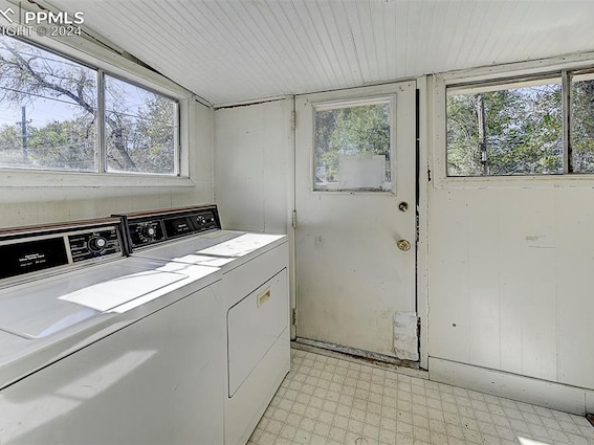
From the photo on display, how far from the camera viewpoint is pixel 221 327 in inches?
48.2

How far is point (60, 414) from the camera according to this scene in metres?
0.63

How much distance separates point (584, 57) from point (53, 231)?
273cm

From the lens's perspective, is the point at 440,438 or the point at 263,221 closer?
the point at 440,438

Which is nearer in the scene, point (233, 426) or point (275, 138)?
point (233, 426)

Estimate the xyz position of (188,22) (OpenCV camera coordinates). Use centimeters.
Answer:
(-50, -91, 137)

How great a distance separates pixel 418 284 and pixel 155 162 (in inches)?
76.5

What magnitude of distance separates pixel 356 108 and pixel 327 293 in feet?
4.54

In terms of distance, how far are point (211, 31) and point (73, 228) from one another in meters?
1.10

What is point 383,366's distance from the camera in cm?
214

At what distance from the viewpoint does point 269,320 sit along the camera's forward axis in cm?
172

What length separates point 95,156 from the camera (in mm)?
1568

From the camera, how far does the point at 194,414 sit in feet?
3.46

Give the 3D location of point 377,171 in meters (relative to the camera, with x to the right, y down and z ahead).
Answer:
(0.56, -0.36, 2.15)

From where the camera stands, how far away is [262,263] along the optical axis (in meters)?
1.62

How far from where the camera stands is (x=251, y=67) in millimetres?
1847

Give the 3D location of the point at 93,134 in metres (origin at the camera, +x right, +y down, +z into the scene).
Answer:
(-1.07, -0.46, 1.56)

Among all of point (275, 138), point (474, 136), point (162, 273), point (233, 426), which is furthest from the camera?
point (275, 138)

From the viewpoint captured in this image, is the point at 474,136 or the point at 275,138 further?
the point at 275,138

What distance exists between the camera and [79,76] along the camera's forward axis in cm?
149

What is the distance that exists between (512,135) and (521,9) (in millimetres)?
763

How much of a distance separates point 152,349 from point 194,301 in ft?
0.72

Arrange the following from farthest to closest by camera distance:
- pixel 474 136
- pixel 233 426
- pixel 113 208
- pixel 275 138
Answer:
1. pixel 275 138
2. pixel 474 136
3. pixel 113 208
4. pixel 233 426
